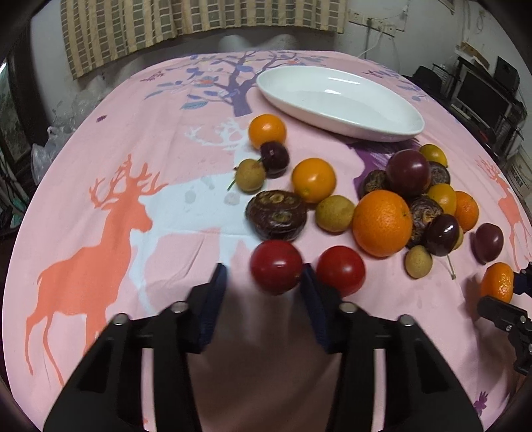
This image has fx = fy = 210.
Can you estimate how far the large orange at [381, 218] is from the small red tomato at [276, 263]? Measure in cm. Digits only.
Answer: 6.9
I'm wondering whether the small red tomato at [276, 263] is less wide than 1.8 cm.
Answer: no
